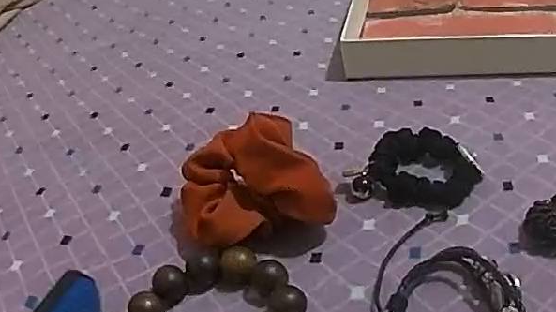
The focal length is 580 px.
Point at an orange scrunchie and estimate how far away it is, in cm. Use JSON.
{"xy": [247, 182], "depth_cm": 30.4}
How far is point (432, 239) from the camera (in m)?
0.31
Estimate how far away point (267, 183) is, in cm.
30.3
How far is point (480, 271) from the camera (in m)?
0.27
